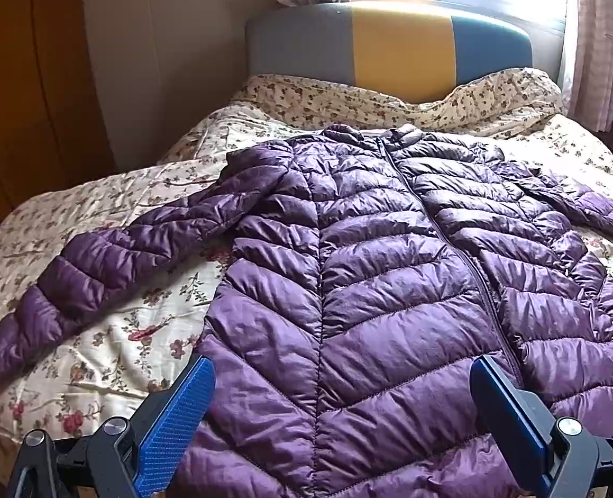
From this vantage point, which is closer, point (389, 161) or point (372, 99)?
point (389, 161)

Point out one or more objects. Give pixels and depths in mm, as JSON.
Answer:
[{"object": "purple quilted puffer jacket", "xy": [386, 287], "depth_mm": 265}]

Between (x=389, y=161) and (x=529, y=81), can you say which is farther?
(x=529, y=81)

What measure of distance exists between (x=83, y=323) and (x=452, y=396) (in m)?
0.358

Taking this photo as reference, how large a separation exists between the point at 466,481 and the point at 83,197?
762 mm

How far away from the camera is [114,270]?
0.320 meters

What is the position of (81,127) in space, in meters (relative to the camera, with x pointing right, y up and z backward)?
(-1.229, 0.666, -1.364)

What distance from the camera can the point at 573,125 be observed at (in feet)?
2.700

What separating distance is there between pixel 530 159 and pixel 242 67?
4.171ft

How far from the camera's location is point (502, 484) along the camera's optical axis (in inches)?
5.04

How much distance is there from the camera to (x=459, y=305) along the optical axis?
24.0cm

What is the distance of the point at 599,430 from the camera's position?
0.127 metres

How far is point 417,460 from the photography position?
0.159 metres

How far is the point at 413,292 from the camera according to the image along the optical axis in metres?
0.258

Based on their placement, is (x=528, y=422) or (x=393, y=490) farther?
(x=393, y=490)

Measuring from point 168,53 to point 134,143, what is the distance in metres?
0.557

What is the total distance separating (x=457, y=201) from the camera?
38.4cm

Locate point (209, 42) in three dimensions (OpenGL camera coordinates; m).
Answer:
(-0.483, 0.975, -1.279)
